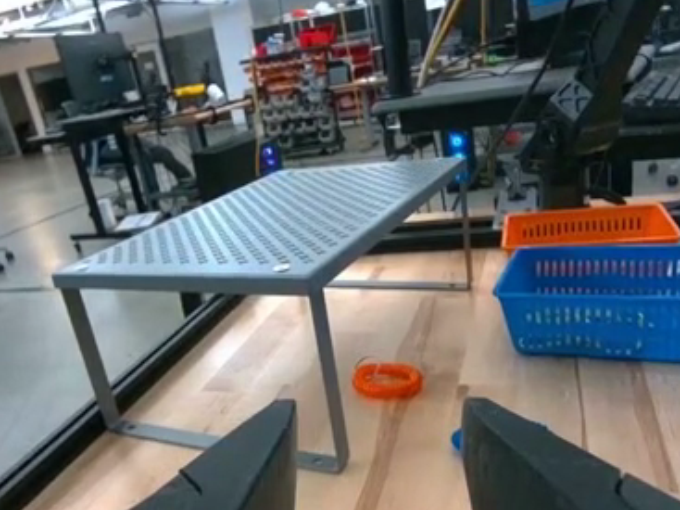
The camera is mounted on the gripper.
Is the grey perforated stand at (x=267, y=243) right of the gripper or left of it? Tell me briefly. The grey perforated stand at (x=267, y=243)? left.
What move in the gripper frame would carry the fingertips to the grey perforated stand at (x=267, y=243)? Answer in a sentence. Move 0.052 m to the left, 0.039 m down and 0.304 m forward.
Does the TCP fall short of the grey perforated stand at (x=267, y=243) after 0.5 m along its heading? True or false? false
